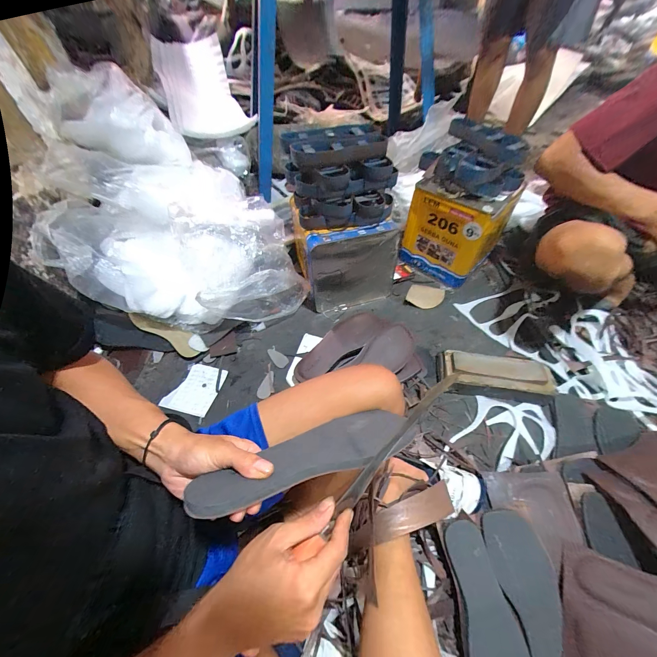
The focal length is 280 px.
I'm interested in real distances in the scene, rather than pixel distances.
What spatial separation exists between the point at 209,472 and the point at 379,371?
0.261 metres

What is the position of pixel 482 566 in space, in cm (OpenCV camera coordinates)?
(25.1, 38.8, 45.9)

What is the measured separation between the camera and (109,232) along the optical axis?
28.81 inches

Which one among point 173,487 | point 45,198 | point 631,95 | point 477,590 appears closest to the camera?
point 173,487

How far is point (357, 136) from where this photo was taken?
2.169 feet

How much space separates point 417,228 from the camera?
2.802 ft

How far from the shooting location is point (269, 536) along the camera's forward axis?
0.266 m

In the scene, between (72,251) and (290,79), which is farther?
(290,79)

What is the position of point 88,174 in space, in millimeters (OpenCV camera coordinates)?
(-600, -385, 704)

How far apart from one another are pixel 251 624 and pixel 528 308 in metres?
0.913

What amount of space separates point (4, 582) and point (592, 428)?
923 mm

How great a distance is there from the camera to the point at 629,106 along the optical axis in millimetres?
544

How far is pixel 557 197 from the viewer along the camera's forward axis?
0.760m

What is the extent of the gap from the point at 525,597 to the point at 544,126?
2.149 metres

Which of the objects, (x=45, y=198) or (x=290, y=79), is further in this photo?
(x=290, y=79)

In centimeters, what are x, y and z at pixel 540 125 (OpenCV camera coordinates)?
(120.7, -115.6, 160.4)

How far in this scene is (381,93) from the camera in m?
1.592

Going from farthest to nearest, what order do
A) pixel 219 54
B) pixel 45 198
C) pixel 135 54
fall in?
1. pixel 219 54
2. pixel 135 54
3. pixel 45 198

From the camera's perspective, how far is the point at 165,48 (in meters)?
1.769

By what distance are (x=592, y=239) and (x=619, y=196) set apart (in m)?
0.201

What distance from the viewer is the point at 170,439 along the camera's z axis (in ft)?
1.022

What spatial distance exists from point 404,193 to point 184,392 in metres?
0.980

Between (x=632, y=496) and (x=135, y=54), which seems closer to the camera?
(x=632, y=496)
